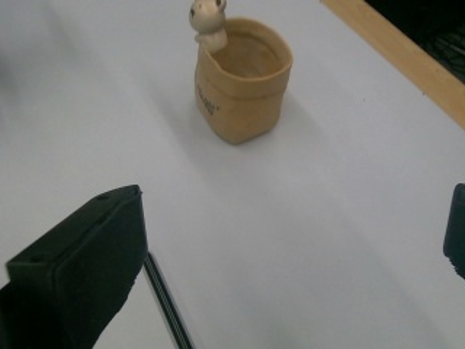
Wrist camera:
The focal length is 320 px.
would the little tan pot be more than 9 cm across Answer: no
